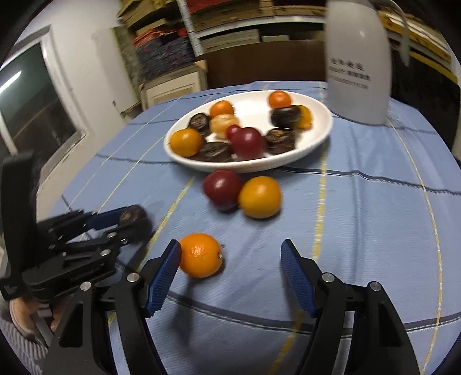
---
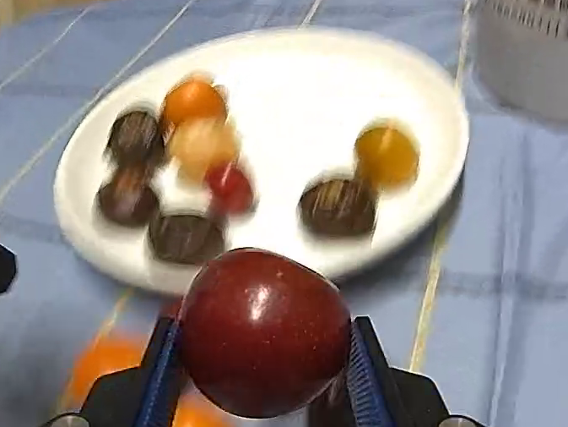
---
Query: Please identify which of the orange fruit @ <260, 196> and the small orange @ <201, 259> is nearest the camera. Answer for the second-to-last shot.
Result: The small orange.
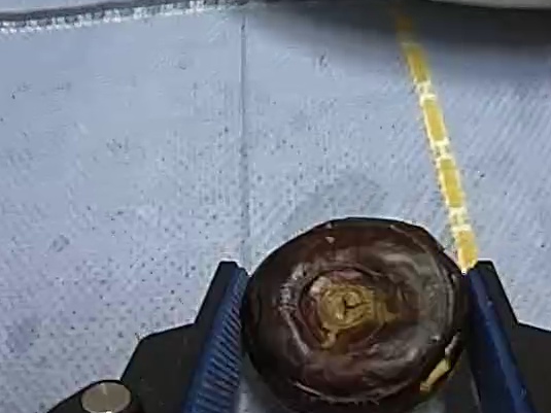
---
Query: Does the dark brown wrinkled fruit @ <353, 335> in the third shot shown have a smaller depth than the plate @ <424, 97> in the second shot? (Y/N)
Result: Y.
